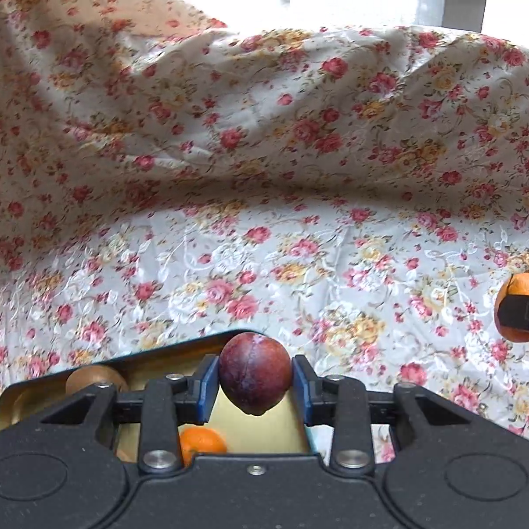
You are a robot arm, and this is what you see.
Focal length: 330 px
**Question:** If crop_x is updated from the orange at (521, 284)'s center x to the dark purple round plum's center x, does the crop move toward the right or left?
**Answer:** Left.

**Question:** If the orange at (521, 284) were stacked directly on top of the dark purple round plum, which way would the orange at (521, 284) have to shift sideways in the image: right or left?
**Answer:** Left.

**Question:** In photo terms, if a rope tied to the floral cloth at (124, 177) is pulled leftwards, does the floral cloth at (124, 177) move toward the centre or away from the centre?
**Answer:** Away from the centre.

